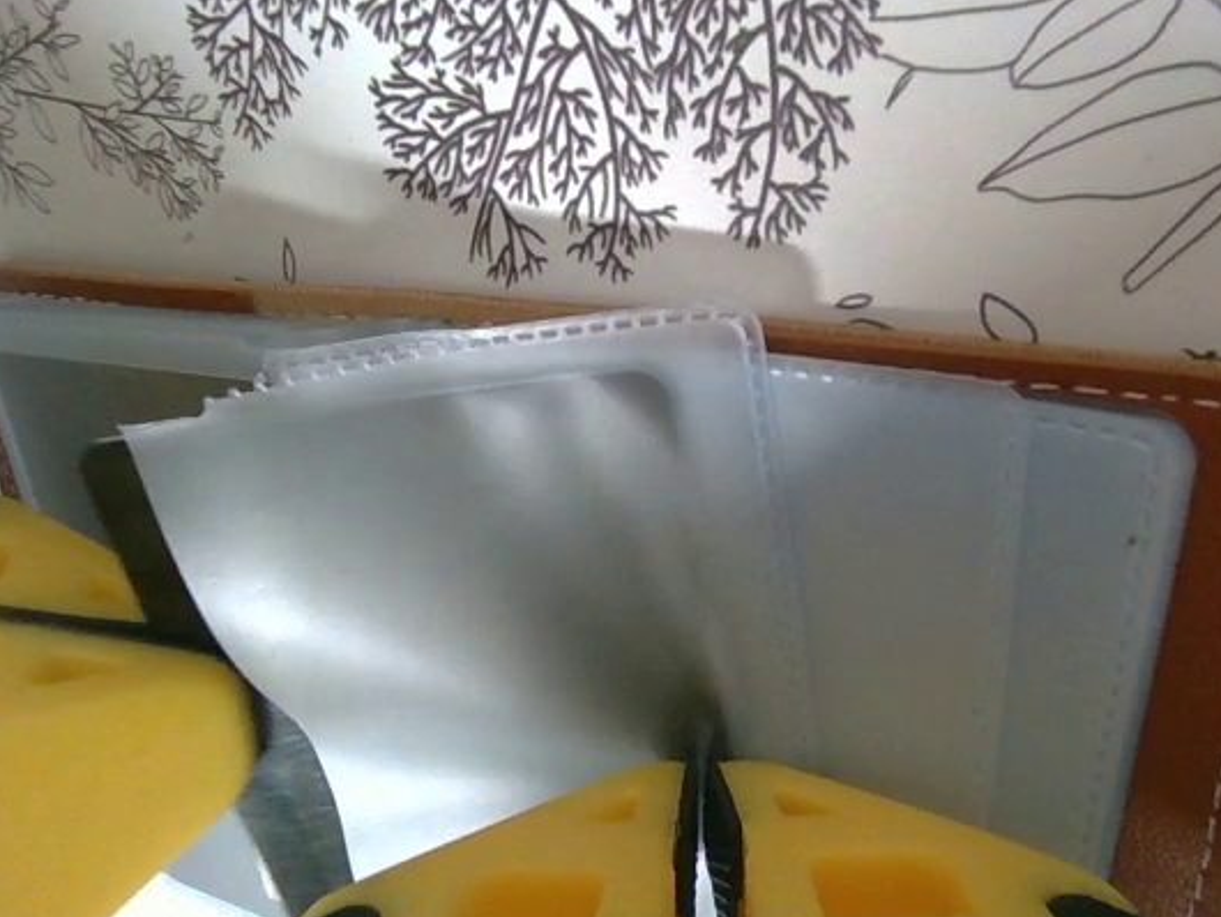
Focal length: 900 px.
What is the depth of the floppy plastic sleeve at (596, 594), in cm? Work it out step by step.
Actual size: about 8.4 cm
Edge pixels: (192, 594), (1159, 594)
Size in pixels = 1159 - 192 = 967 px
Depth = focal length * actual size / size in pixels = 900 * 8.4 / 967 = 7.8 cm
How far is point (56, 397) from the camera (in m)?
0.109
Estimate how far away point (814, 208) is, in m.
0.072
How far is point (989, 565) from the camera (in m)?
0.071
